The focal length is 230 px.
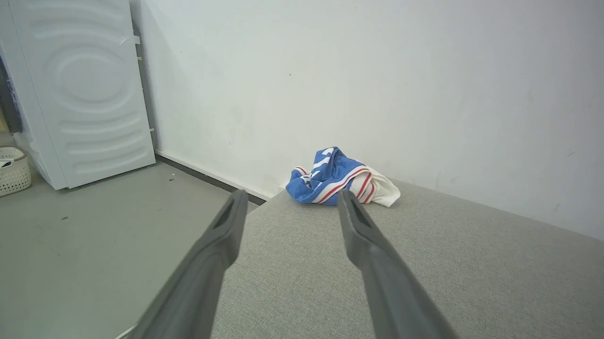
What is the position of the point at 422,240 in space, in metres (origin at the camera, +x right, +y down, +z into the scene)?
(0.178, 0.113, 0.342)

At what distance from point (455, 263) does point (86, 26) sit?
1.498 meters

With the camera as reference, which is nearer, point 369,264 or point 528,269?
point 369,264

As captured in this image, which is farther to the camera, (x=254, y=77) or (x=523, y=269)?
(x=254, y=77)

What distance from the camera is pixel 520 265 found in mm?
300

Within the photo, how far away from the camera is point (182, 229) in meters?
0.953

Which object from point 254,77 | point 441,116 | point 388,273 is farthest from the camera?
point 254,77

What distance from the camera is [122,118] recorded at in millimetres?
1199

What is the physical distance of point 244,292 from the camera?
0.282 m

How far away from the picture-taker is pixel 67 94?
3.219 ft

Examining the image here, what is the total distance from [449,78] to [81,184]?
160.4 centimetres

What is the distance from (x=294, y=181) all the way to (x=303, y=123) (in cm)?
43.5

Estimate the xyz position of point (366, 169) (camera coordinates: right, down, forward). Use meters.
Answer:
(0.117, 0.011, 0.420)

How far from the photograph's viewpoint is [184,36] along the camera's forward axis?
3.341ft

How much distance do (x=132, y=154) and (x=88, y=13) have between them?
69.4cm

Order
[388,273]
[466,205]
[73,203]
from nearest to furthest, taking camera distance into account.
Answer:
[388,273]
[466,205]
[73,203]

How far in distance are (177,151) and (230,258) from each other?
1485 millimetres

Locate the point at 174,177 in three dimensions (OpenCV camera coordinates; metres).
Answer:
(-0.741, 0.082, 1.362)

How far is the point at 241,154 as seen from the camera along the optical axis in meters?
1.083

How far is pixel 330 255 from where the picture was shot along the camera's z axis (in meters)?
0.319

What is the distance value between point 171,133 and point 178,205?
1.523 ft

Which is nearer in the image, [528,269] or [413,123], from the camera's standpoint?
[528,269]

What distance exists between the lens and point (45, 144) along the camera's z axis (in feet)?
3.169
